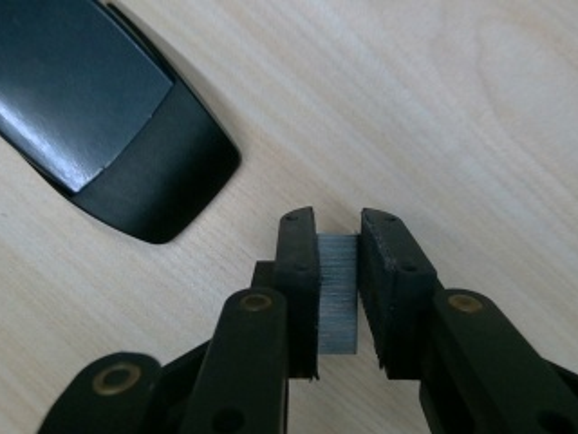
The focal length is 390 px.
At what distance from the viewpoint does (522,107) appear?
0.388 ft

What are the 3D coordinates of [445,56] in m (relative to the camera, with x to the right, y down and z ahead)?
(0.048, -0.049, 0.119)

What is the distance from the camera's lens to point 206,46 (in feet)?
0.405

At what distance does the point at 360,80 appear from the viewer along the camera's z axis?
0.121 m

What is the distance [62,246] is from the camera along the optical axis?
0.129 m

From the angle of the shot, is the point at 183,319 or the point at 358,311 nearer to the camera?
the point at 358,311

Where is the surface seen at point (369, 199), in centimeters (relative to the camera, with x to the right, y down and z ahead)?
(2.5, -0.5, 12.2)

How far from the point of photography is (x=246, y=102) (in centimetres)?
12.3

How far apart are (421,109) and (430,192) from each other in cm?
2.6

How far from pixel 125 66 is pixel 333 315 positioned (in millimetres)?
88

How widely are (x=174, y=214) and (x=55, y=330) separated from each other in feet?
0.192

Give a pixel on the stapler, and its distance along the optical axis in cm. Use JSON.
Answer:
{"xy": [91, 109], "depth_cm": 11.0}

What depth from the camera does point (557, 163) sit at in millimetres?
118

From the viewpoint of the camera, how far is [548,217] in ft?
0.389

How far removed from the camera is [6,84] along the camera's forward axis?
112mm

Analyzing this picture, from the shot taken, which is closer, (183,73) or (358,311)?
(358,311)

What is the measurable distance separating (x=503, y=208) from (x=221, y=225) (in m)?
0.088
